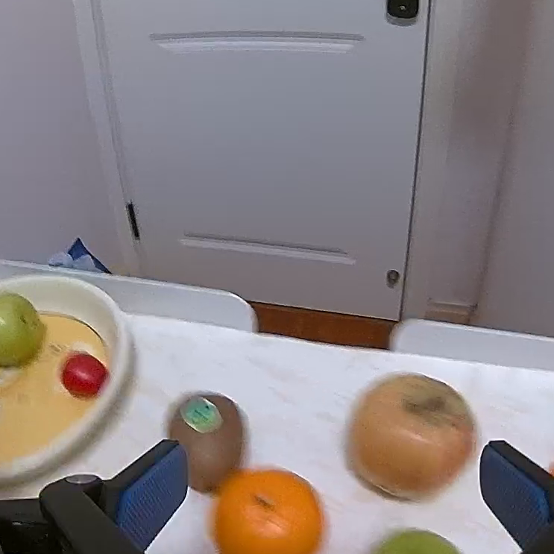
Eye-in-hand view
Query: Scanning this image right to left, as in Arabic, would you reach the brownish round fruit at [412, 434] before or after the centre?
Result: before
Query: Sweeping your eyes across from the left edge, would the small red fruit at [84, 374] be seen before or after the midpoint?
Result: before
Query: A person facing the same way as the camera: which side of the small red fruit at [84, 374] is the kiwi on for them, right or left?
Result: right
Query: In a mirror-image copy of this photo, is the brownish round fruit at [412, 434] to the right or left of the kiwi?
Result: left
